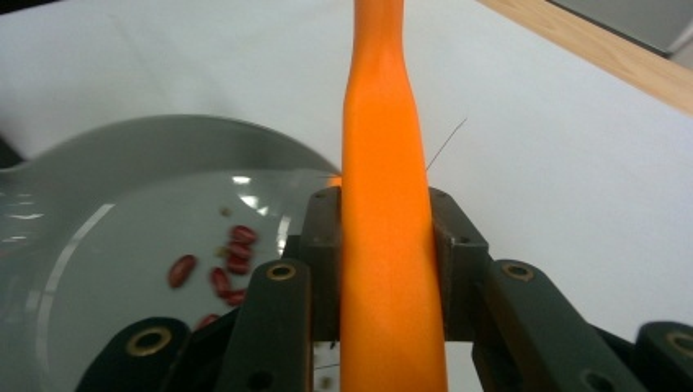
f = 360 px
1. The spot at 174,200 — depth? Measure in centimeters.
21.1 cm
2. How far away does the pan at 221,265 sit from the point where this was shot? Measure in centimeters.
18.7 cm
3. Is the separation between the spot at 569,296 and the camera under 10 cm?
no
